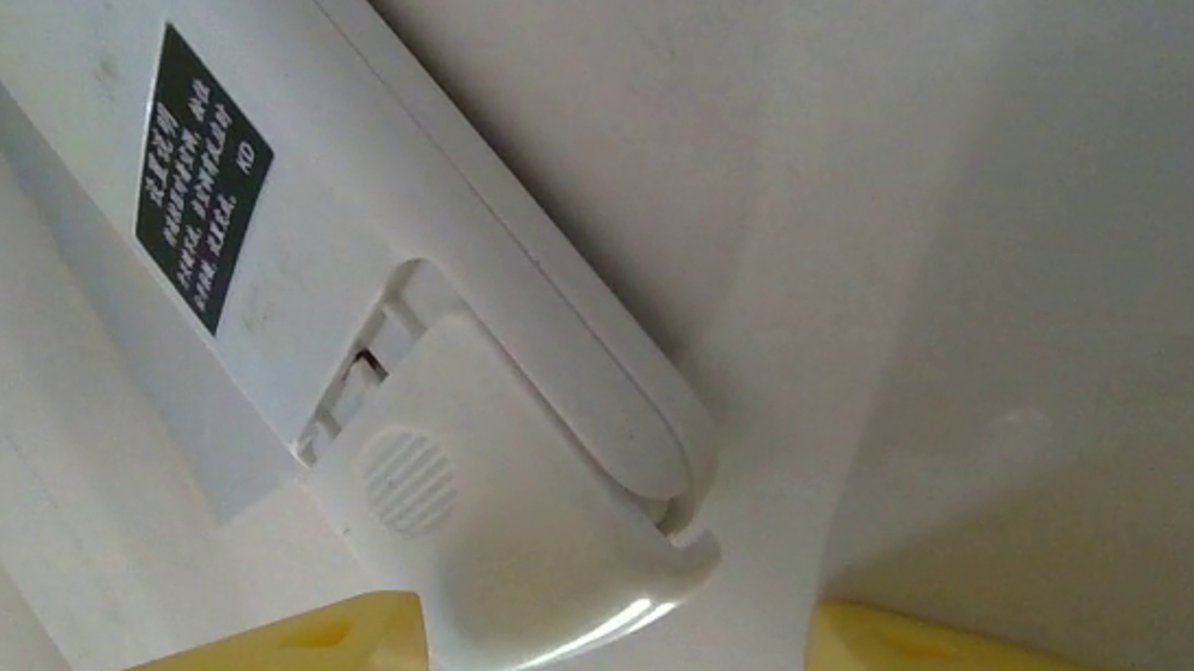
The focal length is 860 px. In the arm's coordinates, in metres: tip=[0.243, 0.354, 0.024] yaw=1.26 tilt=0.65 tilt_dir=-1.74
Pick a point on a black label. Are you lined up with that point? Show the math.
Black label: pixel (193, 206)
Going straight down, the gripper lands at: (620, 635)
Offset right in the picture ≈ -0.053 m
Offset up in the picture ≈ 0.040 m
Picture right, in the arm's axes = (cos(yaw), sin(yaw)) = (cos(1.26), sin(1.26)) = (0.306, 0.952)
Picture up, in the arm's axes = (-sin(yaw), cos(yaw)) = (-0.952, 0.306)
Move = offset right · picture right + offset up · picture up = -0.053 · (0.306, 0.952) + 0.040 · (-0.952, 0.306) = (-0.054, -0.038) m
Target = tip + move = (0.243, 0.354) + (-0.054, -0.038) = (0.189, 0.316) m
Length of the move = √((-0.054)² + (-0.038)²) = 0.066 m
Lined up (within 0.02 m)? 0.066 ≥ 0.02, so no
